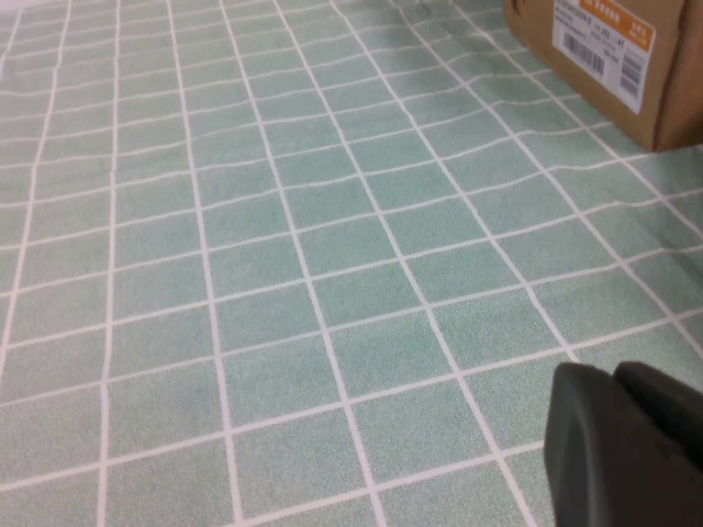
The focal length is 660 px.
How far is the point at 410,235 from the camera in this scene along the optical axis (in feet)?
1.103

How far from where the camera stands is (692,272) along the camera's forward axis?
0.302 m

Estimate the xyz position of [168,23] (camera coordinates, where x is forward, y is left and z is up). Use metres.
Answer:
(0.569, 0.152, 0.212)

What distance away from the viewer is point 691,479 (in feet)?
0.249

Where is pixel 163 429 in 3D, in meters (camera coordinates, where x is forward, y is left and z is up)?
(0.262, 0.072, -0.062)

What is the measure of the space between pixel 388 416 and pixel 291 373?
1.80 inches

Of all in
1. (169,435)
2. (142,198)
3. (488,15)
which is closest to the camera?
(169,435)

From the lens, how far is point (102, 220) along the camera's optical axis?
36.9cm

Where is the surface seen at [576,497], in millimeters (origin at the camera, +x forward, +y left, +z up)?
(95, -32, -32)

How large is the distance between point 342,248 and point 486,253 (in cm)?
7.1

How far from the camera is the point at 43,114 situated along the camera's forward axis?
18.32 inches

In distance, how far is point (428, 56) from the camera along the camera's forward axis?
476mm

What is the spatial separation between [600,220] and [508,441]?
0.461 feet

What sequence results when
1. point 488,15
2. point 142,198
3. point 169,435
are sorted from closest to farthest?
point 169,435 < point 142,198 < point 488,15

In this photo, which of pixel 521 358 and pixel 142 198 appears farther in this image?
pixel 142 198

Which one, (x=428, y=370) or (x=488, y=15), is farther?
(x=488, y=15)

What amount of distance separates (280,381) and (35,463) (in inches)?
3.83

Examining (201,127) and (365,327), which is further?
(201,127)

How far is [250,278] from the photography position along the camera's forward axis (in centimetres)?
32.3

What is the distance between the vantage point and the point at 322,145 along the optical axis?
0.405 m

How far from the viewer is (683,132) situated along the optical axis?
1.188ft

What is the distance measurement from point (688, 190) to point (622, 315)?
10.1cm

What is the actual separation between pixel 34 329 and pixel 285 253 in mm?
121
